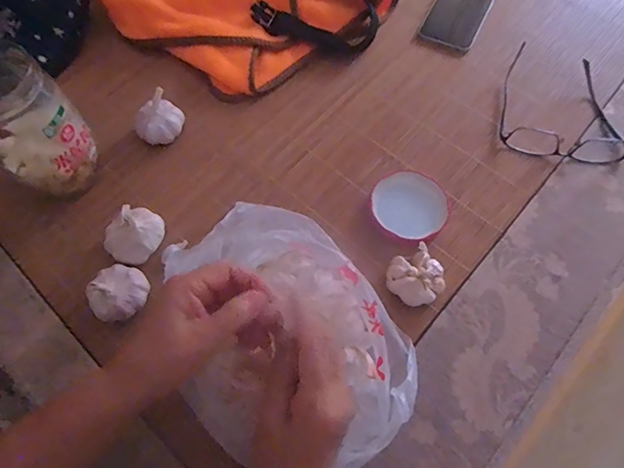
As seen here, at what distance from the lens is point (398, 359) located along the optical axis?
382 millimetres

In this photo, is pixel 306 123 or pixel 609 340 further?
pixel 609 340

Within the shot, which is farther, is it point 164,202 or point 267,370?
point 164,202

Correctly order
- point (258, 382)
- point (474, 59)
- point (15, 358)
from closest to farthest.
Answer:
point (258, 382)
point (15, 358)
point (474, 59)

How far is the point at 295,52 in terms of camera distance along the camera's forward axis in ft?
1.897

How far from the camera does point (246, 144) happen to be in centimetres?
52.6

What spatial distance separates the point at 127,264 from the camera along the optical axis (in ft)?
1.429

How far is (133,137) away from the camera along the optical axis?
20.59 inches

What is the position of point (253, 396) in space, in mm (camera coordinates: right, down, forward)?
(-51, 138, 371)

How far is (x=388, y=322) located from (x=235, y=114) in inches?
12.50

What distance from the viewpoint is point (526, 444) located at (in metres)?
0.876

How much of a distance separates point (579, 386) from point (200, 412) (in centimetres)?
83.9

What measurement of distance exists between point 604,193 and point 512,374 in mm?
240

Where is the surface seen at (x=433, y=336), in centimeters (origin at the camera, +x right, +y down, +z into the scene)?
(11.7, 10.0, 43.9)

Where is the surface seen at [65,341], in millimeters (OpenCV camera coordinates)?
(-248, 108, 426)

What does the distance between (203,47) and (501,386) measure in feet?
1.690

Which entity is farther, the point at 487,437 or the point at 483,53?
the point at 483,53

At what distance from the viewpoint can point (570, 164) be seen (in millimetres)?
526

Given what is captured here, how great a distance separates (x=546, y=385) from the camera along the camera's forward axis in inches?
16.50

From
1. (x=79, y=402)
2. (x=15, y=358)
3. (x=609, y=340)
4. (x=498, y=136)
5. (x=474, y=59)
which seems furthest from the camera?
(x=609, y=340)

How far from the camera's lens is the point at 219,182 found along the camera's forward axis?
505 mm

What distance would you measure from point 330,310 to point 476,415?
162mm

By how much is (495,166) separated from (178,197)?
366 mm
